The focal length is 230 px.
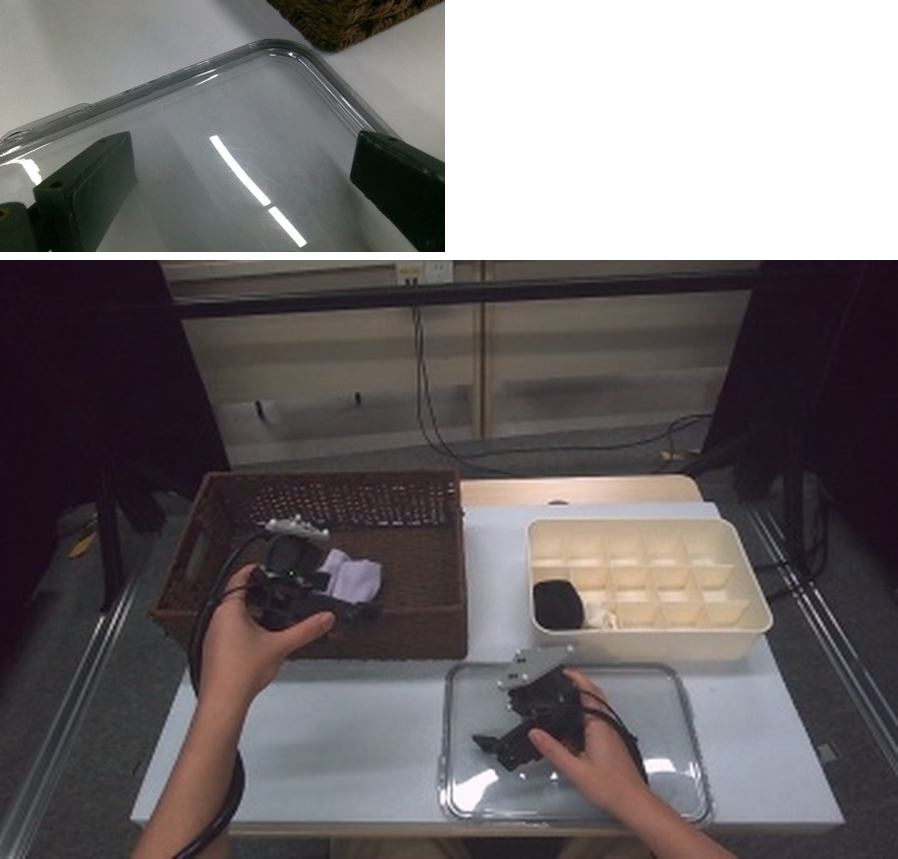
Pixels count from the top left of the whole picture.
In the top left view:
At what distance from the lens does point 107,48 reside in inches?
5.62

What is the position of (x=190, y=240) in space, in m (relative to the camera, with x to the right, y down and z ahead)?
(-0.013, 0.046, 0.092)

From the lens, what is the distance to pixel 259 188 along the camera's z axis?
101 mm

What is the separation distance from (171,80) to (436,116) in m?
0.142

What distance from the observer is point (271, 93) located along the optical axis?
124 mm

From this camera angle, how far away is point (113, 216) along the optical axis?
71 millimetres

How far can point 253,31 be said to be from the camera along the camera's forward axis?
0.485ft

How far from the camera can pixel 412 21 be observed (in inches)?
5.91

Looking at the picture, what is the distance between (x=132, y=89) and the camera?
12.7 centimetres

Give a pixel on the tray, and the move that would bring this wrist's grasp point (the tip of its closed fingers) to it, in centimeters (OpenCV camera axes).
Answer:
[294,58], offset (3.4, -4.6, 2.3)

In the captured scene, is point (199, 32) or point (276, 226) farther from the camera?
point (199, 32)

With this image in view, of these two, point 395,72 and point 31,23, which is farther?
point 31,23

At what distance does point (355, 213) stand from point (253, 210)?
4.3 cm

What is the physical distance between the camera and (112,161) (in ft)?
0.228

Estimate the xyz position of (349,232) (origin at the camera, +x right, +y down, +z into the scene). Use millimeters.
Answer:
(52, 44, 92)

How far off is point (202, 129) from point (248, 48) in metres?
0.061

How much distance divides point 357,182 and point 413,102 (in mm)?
75
